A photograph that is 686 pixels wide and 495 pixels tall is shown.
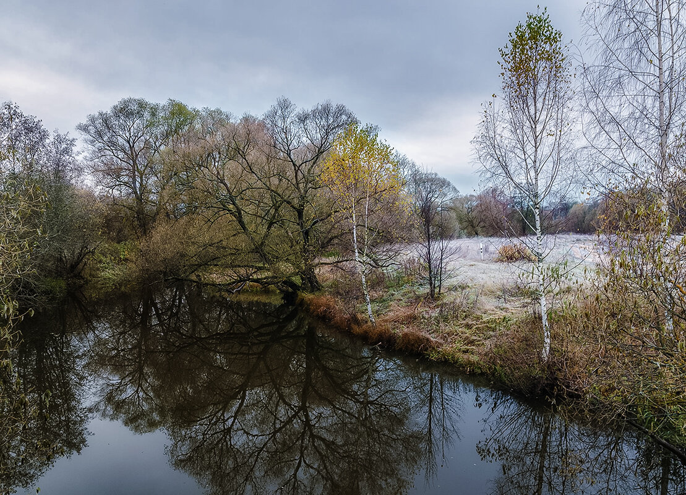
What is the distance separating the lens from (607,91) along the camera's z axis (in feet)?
21.2

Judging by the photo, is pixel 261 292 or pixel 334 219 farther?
pixel 261 292

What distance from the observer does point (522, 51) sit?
22.7 feet

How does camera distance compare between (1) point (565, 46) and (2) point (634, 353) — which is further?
(1) point (565, 46)

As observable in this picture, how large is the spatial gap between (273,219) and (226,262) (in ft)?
8.15

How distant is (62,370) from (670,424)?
41.0 feet

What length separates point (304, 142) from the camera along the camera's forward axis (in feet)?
48.6

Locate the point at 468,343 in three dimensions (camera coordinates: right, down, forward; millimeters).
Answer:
(3037, 2326, 8867)

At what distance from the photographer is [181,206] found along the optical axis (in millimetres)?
18938

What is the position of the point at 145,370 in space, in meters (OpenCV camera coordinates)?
(-4.95, 3.10, 9.20)

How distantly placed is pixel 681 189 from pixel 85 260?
80.4 ft

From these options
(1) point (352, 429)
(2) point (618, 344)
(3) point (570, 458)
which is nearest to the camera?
(2) point (618, 344)

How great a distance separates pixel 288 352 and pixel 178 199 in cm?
1185

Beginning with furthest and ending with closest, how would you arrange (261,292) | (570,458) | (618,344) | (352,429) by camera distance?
(261,292), (352,429), (570,458), (618,344)

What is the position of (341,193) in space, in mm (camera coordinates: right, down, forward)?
(-36, -1555, 10656)

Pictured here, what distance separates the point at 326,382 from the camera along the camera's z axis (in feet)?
27.8

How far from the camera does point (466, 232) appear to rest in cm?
3625

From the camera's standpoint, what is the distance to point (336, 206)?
46.3 feet

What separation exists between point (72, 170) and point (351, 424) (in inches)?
774

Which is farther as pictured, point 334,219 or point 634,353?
point 334,219

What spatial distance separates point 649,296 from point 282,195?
489 inches

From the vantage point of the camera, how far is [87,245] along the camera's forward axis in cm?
1902

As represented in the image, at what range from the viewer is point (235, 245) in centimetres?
1424
